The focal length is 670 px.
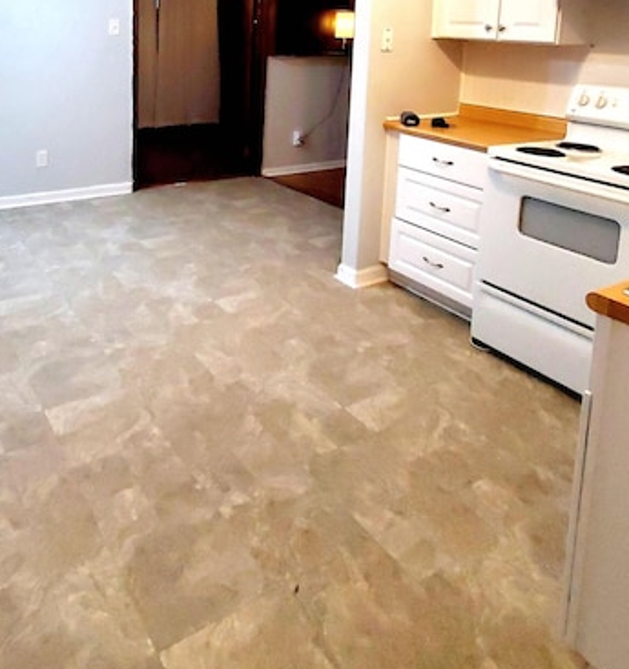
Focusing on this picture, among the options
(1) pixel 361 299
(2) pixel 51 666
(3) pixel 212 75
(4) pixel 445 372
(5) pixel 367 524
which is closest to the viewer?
(2) pixel 51 666

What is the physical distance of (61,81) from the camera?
460 centimetres

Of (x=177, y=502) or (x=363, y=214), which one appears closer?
(x=177, y=502)

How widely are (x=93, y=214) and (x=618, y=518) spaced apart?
13.4 feet

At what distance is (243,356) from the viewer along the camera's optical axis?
116 inches

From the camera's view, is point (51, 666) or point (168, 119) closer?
point (51, 666)

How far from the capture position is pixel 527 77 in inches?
138

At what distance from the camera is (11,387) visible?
2.56 metres

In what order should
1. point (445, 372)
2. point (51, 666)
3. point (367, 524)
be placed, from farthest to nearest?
point (445, 372)
point (367, 524)
point (51, 666)

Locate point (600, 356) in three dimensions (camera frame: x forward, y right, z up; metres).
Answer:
(1.37, 0.53, -0.03)

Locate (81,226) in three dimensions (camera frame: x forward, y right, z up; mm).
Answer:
(4392, -1611, 741)

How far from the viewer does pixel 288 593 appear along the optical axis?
1816 millimetres

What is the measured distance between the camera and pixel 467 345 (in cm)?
320

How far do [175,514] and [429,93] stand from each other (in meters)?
2.70

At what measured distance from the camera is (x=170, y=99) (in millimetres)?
7139

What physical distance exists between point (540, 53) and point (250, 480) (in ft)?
8.52

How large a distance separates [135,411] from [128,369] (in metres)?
0.32

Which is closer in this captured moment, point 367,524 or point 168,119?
point 367,524

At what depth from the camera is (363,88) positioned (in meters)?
3.40

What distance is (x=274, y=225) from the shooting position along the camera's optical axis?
4676mm

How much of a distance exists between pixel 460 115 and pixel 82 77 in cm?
280

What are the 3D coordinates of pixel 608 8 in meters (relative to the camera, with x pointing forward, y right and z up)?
(3.08, 1.33, 1.50)

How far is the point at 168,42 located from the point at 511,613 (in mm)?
6645
